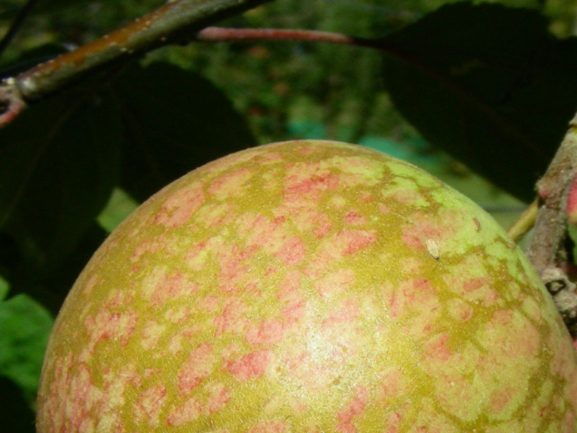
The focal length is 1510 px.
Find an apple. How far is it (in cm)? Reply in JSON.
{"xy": [315, 419], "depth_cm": 18.4}
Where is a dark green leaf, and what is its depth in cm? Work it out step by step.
Location: (490, 86)
Opposite edges: (382, 41), (571, 115)
Span in pixels = √((571 − 382)² + (115 − 41)²) = 203 px
Actual span ≈ 3.7 cm
Depth = focal length × actual span ÷ span in pixels = 1510 × 3.7 ÷ 203 = 27.5 cm
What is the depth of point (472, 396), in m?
0.190
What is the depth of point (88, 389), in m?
0.195
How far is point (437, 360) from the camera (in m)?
0.189
